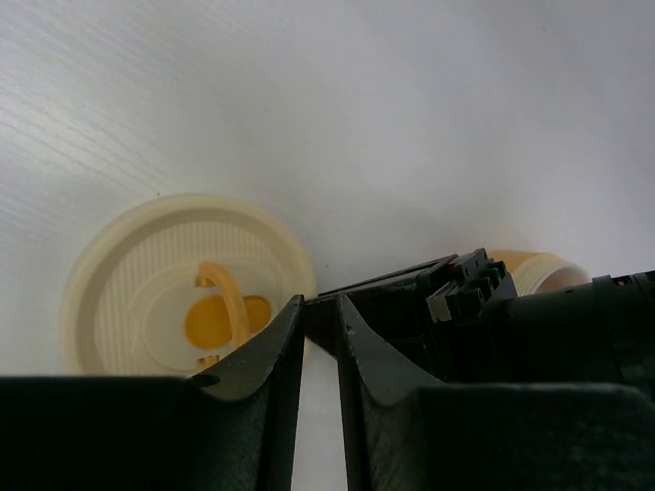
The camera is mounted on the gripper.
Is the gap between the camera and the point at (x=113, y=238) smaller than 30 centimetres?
Yes
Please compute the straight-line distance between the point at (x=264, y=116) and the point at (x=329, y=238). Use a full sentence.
A string stretched from the point at (x=264, y=116) to the point at (x=329, y=238) would measure 7.5 centimetres.
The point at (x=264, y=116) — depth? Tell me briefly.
The scene depth at the point at (x=264, y=116) is 20.2 centimetres.
